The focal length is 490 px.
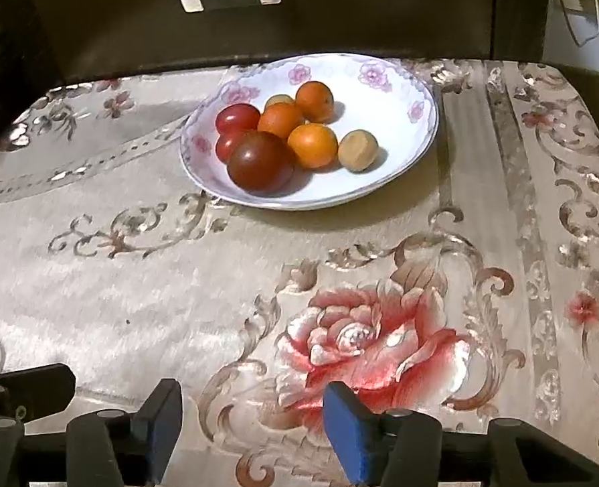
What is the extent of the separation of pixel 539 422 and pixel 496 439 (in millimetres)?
153

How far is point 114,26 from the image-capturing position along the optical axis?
1.446 feet

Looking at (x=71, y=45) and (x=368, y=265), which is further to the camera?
(x=71, y=45)

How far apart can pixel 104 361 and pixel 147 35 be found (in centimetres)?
33.1

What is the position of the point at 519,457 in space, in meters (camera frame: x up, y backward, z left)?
(-0.035, -0.072, -0.038)

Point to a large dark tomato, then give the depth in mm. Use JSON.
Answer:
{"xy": [261, 161], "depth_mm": 305}

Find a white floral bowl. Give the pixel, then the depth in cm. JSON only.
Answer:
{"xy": [405, 133], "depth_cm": 33.6}

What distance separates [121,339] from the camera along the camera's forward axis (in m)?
0.28

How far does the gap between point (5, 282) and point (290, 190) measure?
0.717 feet

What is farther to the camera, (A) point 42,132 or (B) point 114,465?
(A) point 42,132

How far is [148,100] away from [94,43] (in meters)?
0.10

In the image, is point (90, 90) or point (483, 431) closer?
point (483, 431)

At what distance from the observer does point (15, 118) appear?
0.49 metres

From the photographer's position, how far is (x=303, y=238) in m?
0.31

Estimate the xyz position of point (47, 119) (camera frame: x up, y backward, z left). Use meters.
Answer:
(0.135, -0.463, 0.262)

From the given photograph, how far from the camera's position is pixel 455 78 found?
15.49 inches

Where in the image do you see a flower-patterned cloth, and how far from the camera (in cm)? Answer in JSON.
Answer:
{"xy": [387, 281], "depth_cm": 27.5}

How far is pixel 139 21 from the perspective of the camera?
433mm

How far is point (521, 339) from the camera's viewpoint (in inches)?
9.19

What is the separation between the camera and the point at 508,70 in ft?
1.27
